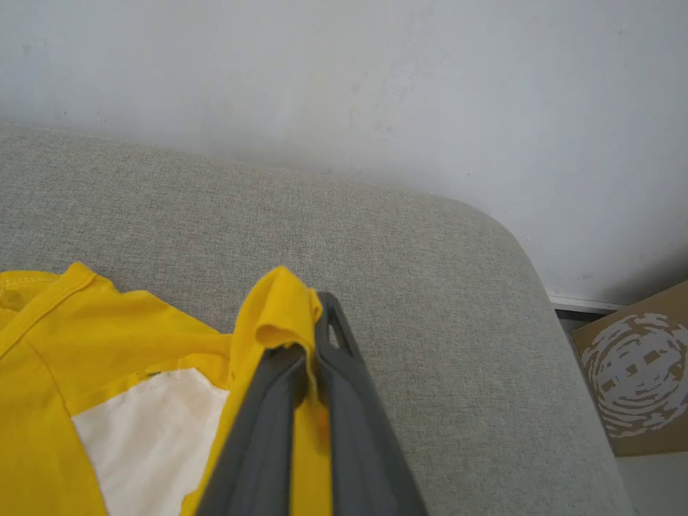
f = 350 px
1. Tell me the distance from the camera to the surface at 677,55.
32.0 cm.
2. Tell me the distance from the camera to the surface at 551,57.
31.6 cm.
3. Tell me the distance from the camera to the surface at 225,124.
34.3 cm.
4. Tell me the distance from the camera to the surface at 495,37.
29.8 cm.
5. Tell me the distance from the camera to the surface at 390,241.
27.2 cm.
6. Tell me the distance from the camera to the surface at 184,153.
26.0 cm.
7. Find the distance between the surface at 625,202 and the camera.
49.0 cm.
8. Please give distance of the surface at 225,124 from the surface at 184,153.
9.9 cm.
